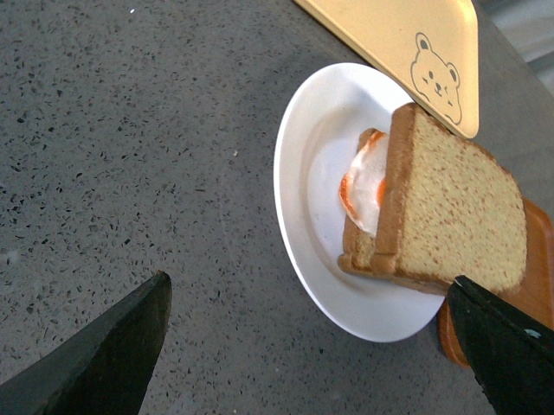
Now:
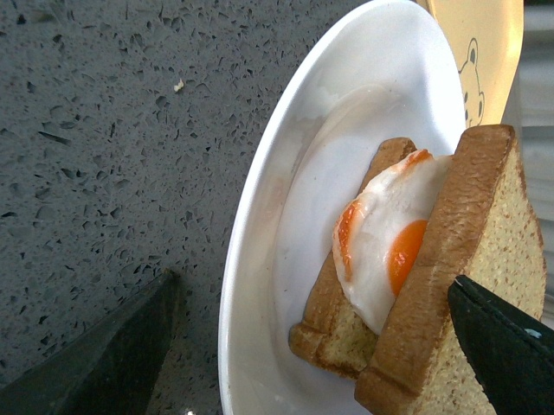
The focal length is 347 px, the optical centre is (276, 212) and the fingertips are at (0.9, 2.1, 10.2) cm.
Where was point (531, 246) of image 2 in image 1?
[477, 161]
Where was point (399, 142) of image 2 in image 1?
[367, 132]
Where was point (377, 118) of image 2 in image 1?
[347, 125]
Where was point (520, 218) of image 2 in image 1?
[452, 148]
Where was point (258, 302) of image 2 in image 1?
[309, 247]
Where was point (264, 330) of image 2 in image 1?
[320, 262]
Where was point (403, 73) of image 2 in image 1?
[347, 96]
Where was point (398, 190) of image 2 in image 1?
[370, 160]
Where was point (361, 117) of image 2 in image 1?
[334, 129]
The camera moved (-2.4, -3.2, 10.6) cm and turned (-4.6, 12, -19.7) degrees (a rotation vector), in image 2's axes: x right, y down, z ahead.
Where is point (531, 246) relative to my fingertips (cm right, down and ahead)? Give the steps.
Match in image 1: (477, 161)
Lens distortion: small
Without the rotation = (477, 161) rotated by (4.6, -12, 19.7) degrees = (401, 192)
Parallax in x = 401 − 531 = -130 px
Pixels from centre = 401 − 276 = 125 px
Depth = (focal length × move right − pixels from centre × move ahead) / parallax = (347 × (-2.4) − 125 × 10.6) / (-130) = (-832.8 − 1325) / (-130) = -2157.8 / (-130) = 16.6 cm
Right of the camera ≈ 12.4 cm
Down from the camera ≈ 1.6 cm
From the fingertips = (right, down, depth) − fingertips = (12.4, 1.6, 16.6) − (0.9, 2.1, 10.2) = (11.5, -0.5, 6.4) cm
Would the fingertips close on that exact spot? no
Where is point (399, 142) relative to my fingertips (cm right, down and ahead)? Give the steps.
Match in image 1: (367, 132)
Lens distortion: small
Without the rotation = (367, 132) rotated by (4.6, -12, 19.7) degrees = (320, 129)
Parallax in x = 320 − 399 = -79 px
Pixels from centre = 320 − 276 = 44 px
Depth = (focal length × move right − pixels from centre × move ahead) / parallax = (347 × (-2.4) − 44 × 10.6) / (-79) = (-832.8 − 466.4) / (-79) = -1299.2 / (-79) = 16.4 cm
Right of the camera = (x − centre x) × depth / focal length = (399 − 276) × 16.4 / 347 = 5.8 cm
Down from the camera = (y − centre y) × depth / focal length = (142 − 212) × 16.4 / 347 = -3.3 cm
From the fingertips = (right, down, depth) − fingertips = (5.8, -3.3, 16.4) − (0.9, 2.1, 10.2) = (4.9, -5.4, 6.2) cm
Would the fingertips close on that exact spot? no
